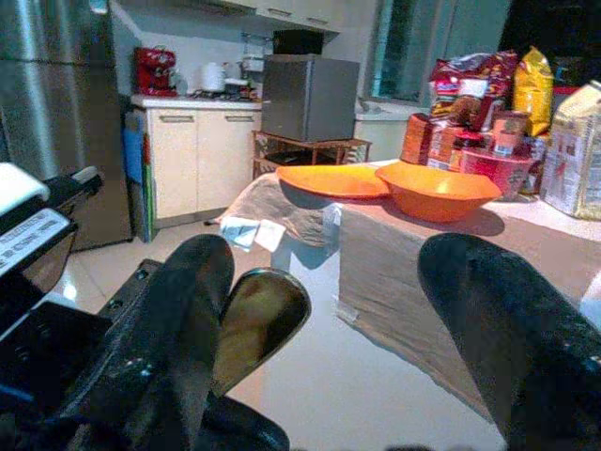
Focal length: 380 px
Let me know the depth of the spot at pixel (35, 399). Use cm. Roughly is fine. Number only.
Answer: 10
What's the distance from my viewpoint to the spot at pixel (236, 243), in cm? Roughly is fine. Number only.
Answer: 79
How far from the spot at pixel (551, 85) is the spot at pixel (35, 399), in cm? Roughly is fine. Number only.
Answer: 96
Estimate the camera's range to the spot at pixel (551, 85). Use cm. Roughly is fine. Number only.
Answer: 78
Could you work out the distance between the spot at pixel (276, 260) and the spot at pixel (331, 268), in cm? Roughly is fine. Number only.
Answer: 16
Which one's nearer, the spot at pixel (276, 260) or the spot at pixel (331, 268)?
Answer: spot at pixel (331, 268)
